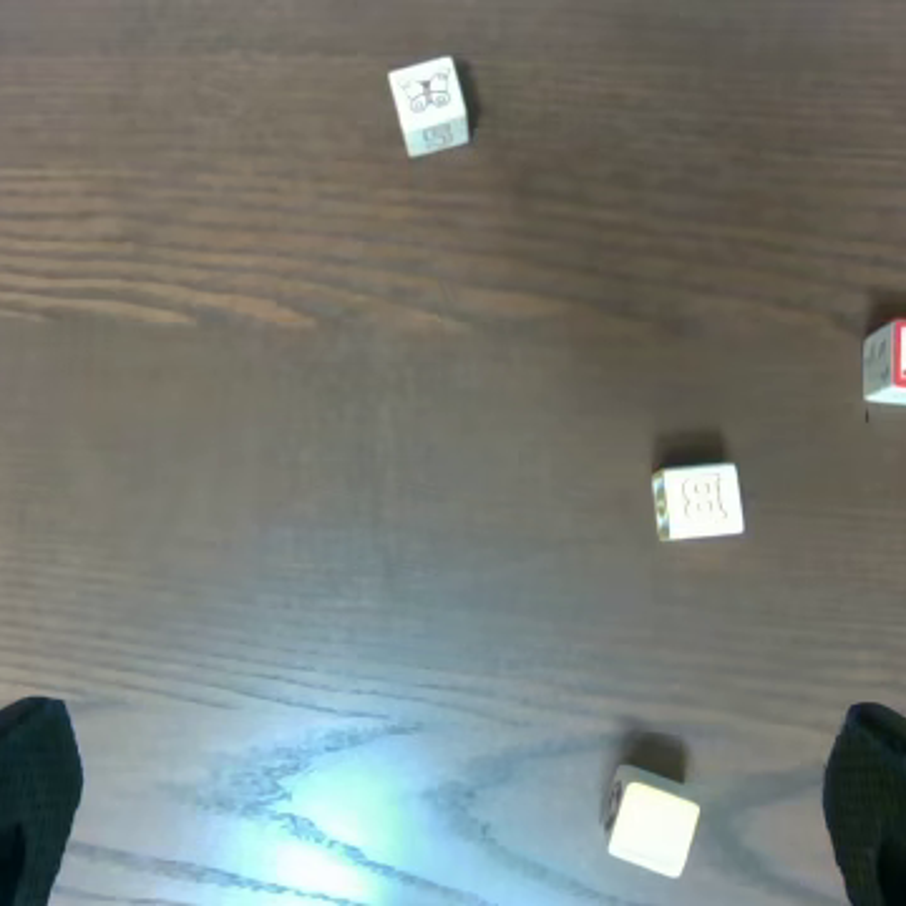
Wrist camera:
fingertip distance (the pale block @ [698, 489]) (centimeters)	26.8
